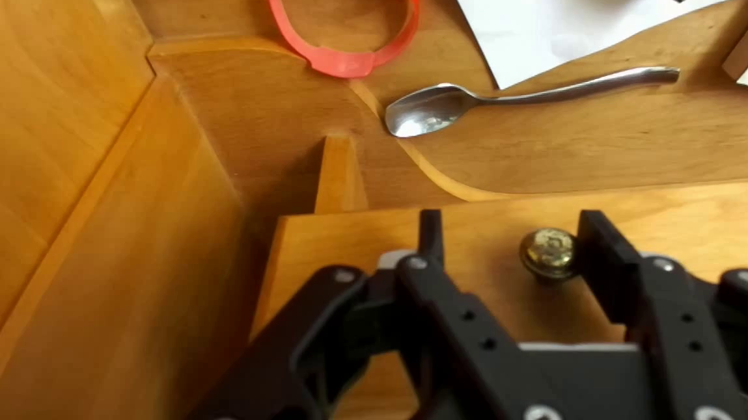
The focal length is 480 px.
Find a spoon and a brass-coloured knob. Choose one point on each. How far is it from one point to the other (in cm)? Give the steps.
Spoon: pixel (429, 111), depth ≈ 34.5 cm
Brass-coloured knob: pixel (547, 251), depth ≈ 16.2 cm
Gap across the image ≈ 8.5 cm
Depth gap = 34.5 − 16.2 = 18.3 cm
Straight-line distance = √(gap across the image² + depth gap²) = √(8.5² + 18.3²) = 20.2 cm
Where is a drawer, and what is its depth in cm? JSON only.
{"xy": [690, 231], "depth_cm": 17.7}
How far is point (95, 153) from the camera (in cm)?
24.6
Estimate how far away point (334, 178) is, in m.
0.330
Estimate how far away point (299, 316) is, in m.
0.102
